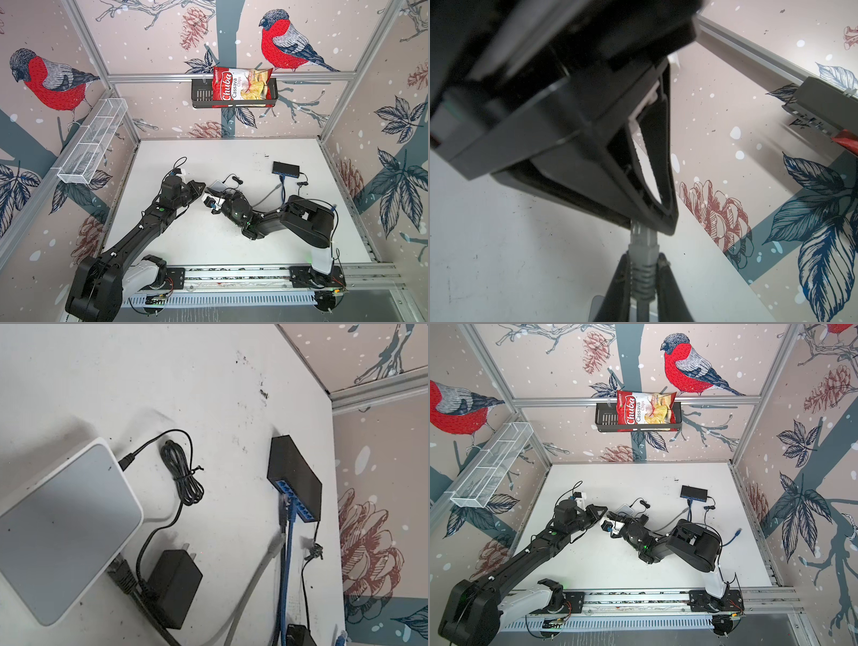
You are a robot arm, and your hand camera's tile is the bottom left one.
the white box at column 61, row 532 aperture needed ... 6.4 centimeters
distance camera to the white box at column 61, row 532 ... 21.7 centimeters
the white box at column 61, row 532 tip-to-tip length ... 9.6 centimeters
